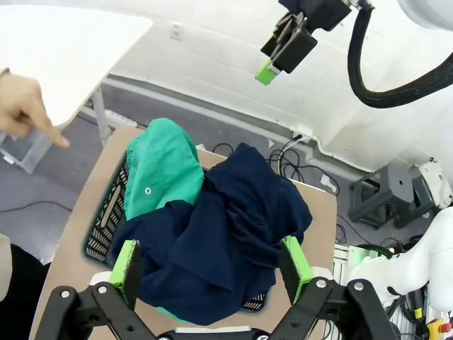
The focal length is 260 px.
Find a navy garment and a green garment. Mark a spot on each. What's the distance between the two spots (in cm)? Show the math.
Navy garment: at (233, 234), depth ≈ 33.6 cm
Green garment: at (163, 171), depth ≈ 37.0 cm
Gap across the image ≈ 13.3 cm
Depth gap = 37.0 - 33.6 = 3.4 cm
Distance = √(gap across the image² + depth gap²) = √(13.3² + 3.4²) = 13.7 cm
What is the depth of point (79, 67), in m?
0.669
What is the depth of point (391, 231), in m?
1.728
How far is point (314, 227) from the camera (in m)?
0.583
